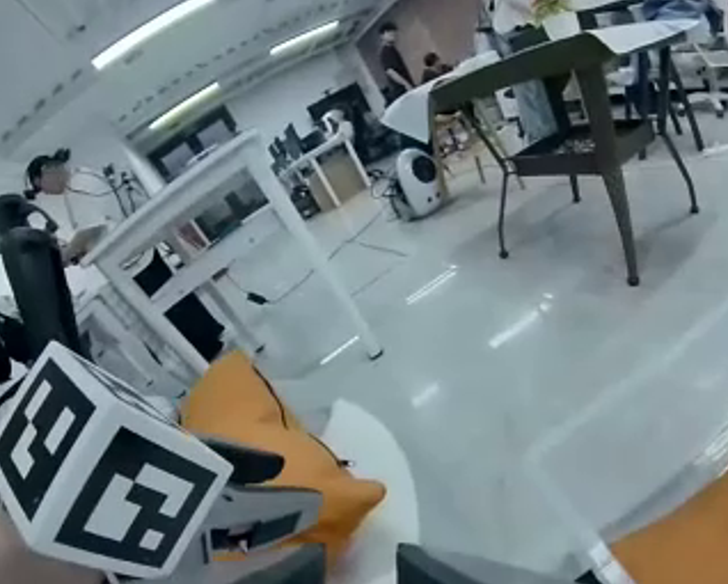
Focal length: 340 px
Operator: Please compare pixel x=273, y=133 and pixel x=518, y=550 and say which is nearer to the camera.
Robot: pixel x=518, y=550
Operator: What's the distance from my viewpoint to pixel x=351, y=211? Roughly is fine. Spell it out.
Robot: three hundred eighty-one centimetres
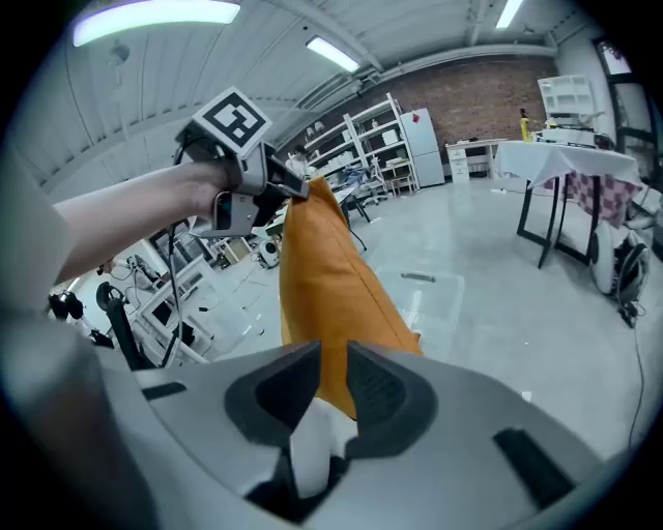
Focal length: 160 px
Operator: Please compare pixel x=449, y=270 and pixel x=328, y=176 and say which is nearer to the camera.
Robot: pixel x=449, y=270
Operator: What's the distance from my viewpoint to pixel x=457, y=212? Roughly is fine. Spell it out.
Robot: one hundred fifty-seven centimetres
